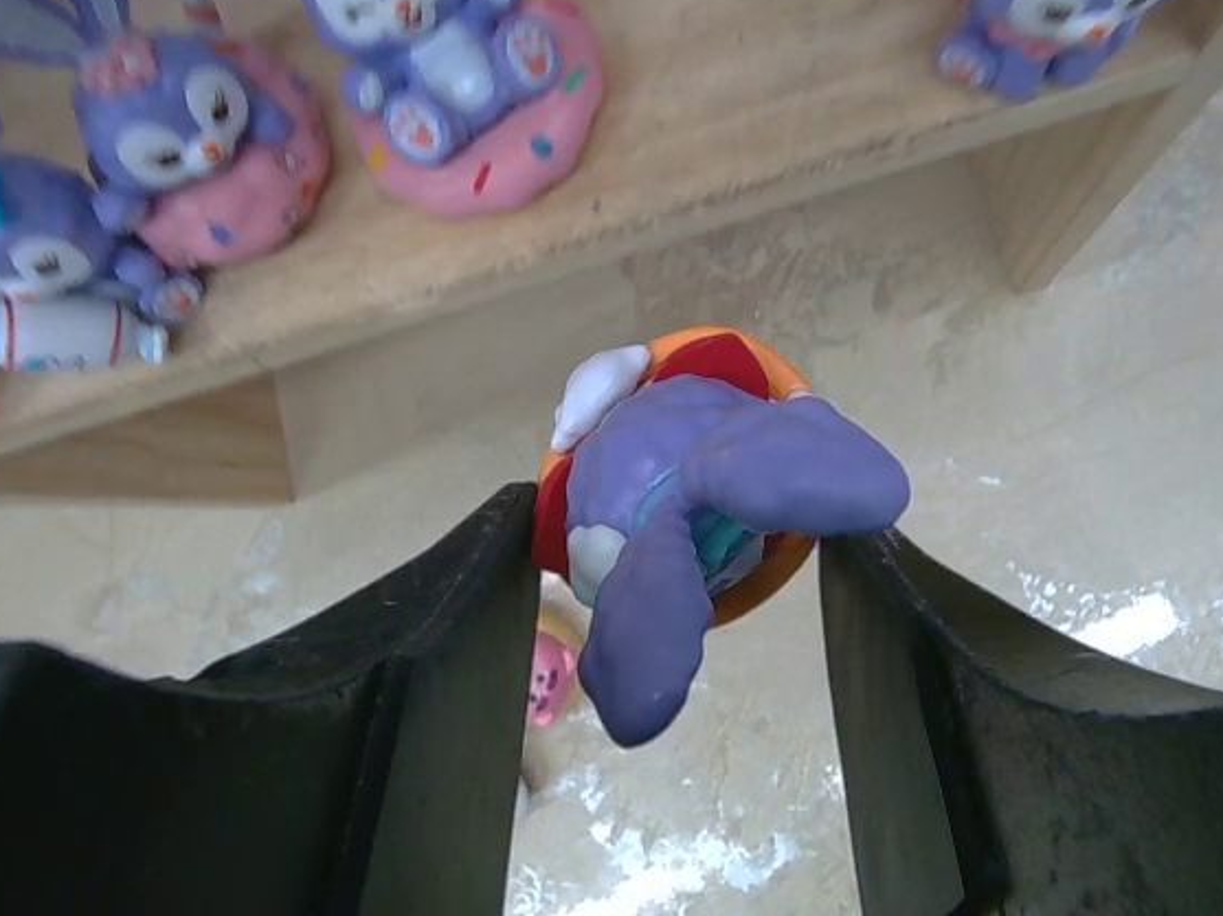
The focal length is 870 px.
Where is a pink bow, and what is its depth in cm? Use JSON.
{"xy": [117, 69], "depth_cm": 16.4}
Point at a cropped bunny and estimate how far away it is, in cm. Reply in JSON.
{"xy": [40, 244], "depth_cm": 18.0}
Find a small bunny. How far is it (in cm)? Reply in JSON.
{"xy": [435, 36], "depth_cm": 18.6}
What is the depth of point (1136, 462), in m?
0.38
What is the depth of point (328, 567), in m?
0.44
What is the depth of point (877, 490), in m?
0.10
